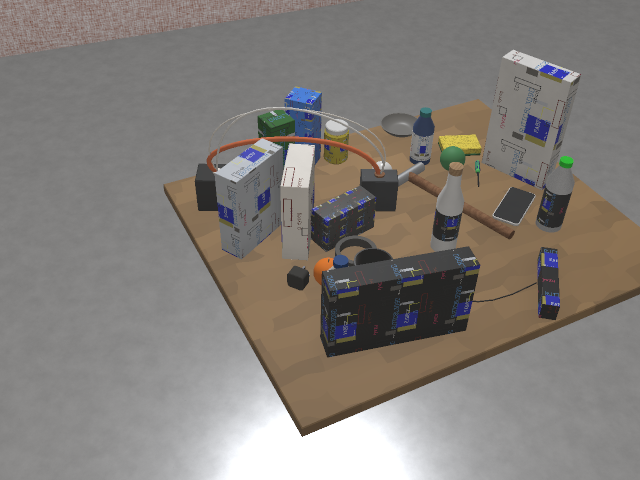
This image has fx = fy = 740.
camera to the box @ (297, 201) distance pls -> 1.59 metres.
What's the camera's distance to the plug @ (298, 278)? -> 1.61 metres.
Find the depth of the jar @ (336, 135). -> 1.92 metres.
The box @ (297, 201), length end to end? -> 0.26 metres.
